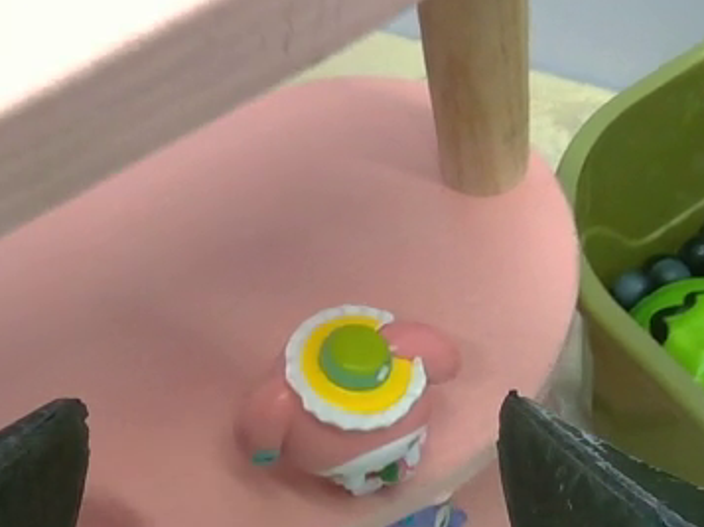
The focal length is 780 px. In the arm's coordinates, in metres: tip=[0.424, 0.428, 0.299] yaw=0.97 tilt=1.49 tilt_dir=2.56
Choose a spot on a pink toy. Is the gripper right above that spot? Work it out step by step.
Pink toy: at (344, 405)
Going straight down, the gripper lands at: (288, 413)
Offset right in the picture: about 0.006 m
Offset up in the picture: about 0.015 m
Picture right, in the arm's axes = (cos(yaw), sin(yaw)) = (cos(0.97), sin(0.97)) = (0.565, 0.825)
Picture up, in the arm's axes = (-sin(yaw), cos(yaw)) = (-0.825, 0.565)
Move = offset right * picture right + offset up * picture up = 0.006 * (0.565, 0.825) + 0.015 * (-0.825, 0.565) = (-0.009, 0.013) m
New position = tip + move = (0.424, 0.428) + (-0.009, 0.013) = (0.415, 0.441) m
Length of the move = sqrt((-0.009)^2 + 0.013^2) = 0.016 m
Lined up (within 0.02 m)? 0.016 < 0.02, so yes
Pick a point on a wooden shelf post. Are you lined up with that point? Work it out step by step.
Wooden shelf post: at (474, 22)
Going straight down, the gripper lands at: (288, 413)
Offset right in the picture: about 0.049 m
Offset up in the picture: about 0.110 m
Picture right, in the arm's axes = (cos(yaw), sin(yaw)) = (cos(0.97), sin(0.97)) = (0.565, 0.825)
Picture up, in the arm's axes = (-sin(yaw), cos(yaw)) = (-0.825, 0.565)
Move = offset right * picture right + offset up * picture up = 0.049 * (0.565, 0.825) + 0.110 * (-0.825, 0.565) = (-0.063, 0.103) m
New position = tip + move = (0.424, 0.428) + (-0.063, 0.103) = (0.361, 0.531) m
Length of the move = sqrt((-0.063)^2 + 0.103^2) = 0.121 m
Lined up (within 0.02 m)? 0.121 >= 0.02, so no
